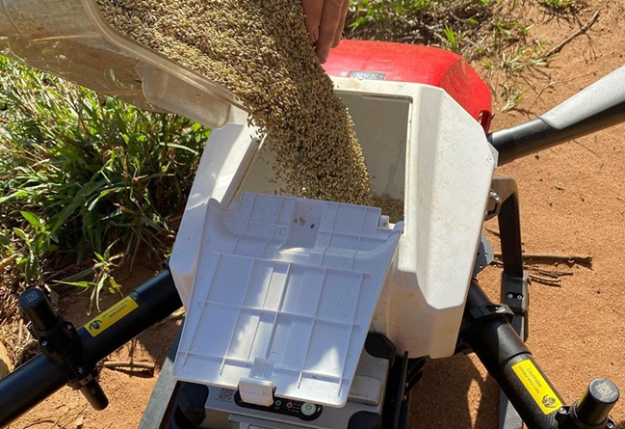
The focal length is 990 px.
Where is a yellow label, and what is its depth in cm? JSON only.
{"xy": [536, 386], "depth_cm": 107.7}
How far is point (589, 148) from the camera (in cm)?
181.4
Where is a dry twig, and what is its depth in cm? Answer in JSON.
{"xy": [574, 35], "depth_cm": 207.0}
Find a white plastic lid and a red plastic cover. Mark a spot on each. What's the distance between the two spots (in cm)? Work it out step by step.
White plastic lid: pixel (283, 298), depth ≈ 99.6 cm
Red plastic cover: pixel (414, 69), depth ≈ 134.0 cm
Gap across the image ≈ 32.6 cm
Depth gap = 134.0 - 99.6 = 34.4 cm
Distance = √(gap across the image² + depth gap²) = √(32.6² + 34.4²) = 47.4 cm
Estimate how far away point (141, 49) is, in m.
1.004
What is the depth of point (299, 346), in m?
0.969
